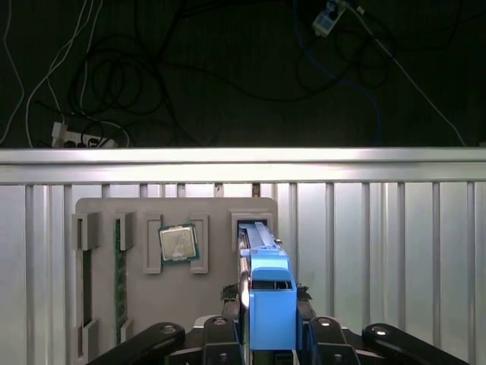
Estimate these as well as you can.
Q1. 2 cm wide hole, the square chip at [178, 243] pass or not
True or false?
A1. False.

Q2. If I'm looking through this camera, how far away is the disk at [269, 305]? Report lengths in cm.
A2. 13.0 cm.

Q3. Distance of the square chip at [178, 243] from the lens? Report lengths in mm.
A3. 298 mm.

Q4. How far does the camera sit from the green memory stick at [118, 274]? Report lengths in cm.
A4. 28.7 cm.

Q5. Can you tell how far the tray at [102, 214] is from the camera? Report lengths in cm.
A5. 30.6 cm.

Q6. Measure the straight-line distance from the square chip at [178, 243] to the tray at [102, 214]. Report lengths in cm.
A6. 8.5 cm.

